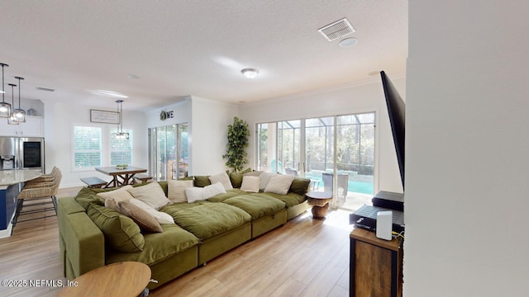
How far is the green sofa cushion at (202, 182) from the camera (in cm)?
394.9
